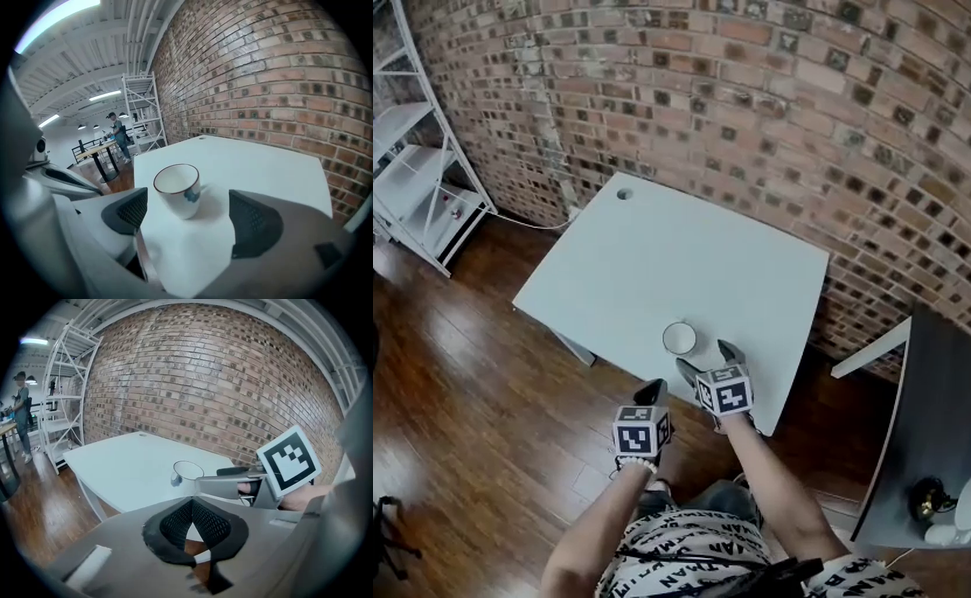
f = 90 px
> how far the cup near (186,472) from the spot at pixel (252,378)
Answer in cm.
81.7 centimetres
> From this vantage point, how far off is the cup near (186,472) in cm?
24.4 centimetres
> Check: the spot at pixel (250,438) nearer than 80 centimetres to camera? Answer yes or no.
yes
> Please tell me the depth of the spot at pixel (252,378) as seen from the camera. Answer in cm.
47.5 centimetres
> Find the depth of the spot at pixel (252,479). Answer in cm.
9.8 centimetres
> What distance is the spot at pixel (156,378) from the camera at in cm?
57.6 centimetres
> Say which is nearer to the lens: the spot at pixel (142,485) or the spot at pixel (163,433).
the spot at pixel (142,485)
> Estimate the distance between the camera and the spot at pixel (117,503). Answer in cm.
15.1 centimetres
